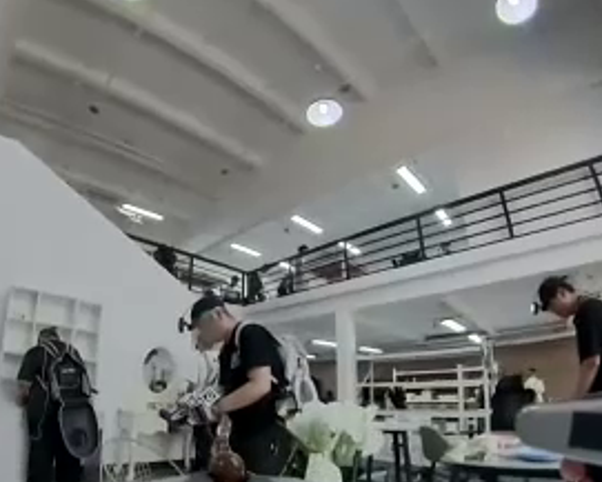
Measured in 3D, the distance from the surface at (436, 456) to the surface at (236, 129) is 7.4 m.
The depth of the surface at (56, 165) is 7.4 m.
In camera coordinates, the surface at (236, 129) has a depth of 7.8 m.
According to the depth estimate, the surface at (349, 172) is 7.5 m from the camera.
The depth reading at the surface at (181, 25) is 5.3 m.
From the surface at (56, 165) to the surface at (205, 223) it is 4.7 m.
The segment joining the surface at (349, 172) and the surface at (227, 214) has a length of 3.9 m.
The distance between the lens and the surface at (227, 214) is 9.7 m.
